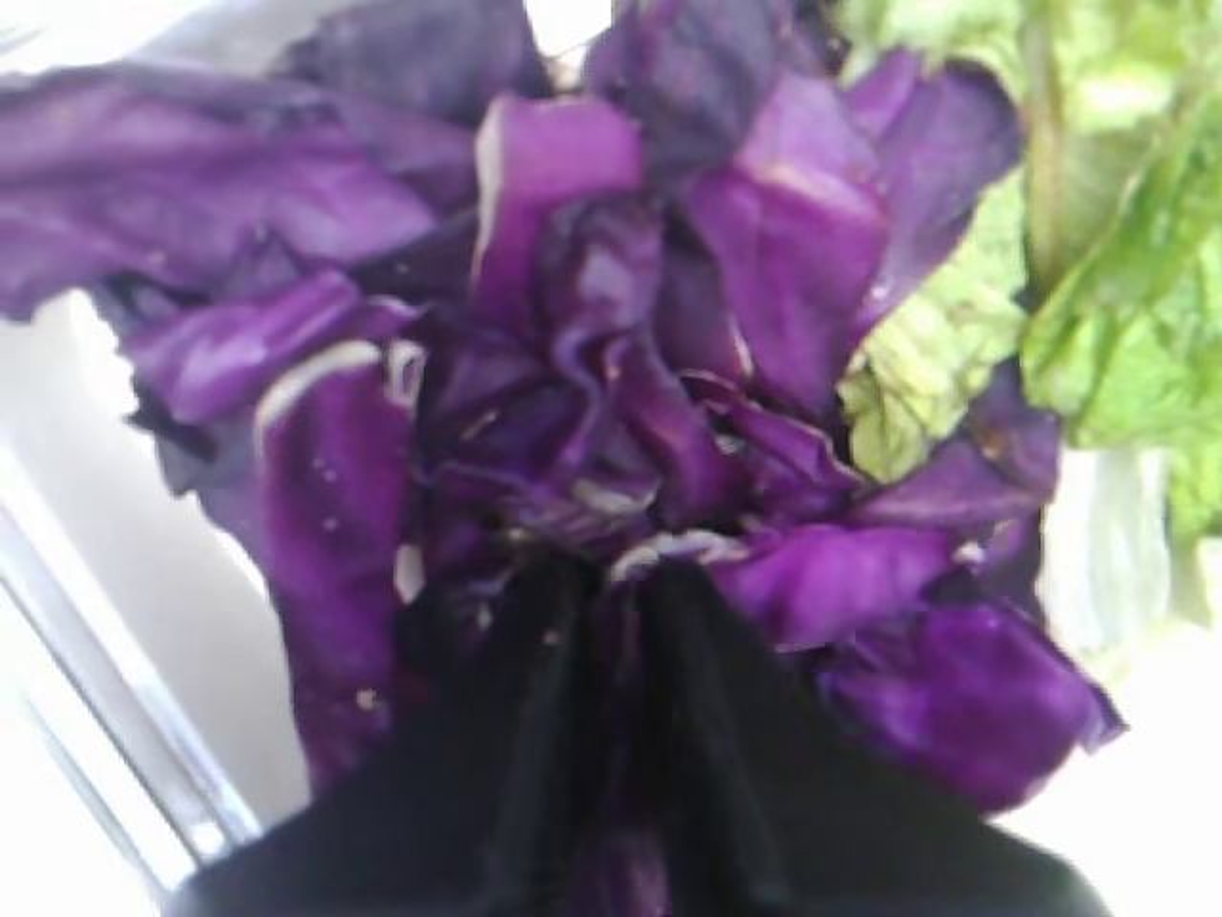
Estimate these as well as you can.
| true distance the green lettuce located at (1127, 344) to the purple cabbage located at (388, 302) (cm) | 8.0 |
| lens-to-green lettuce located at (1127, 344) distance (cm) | 10.5 |
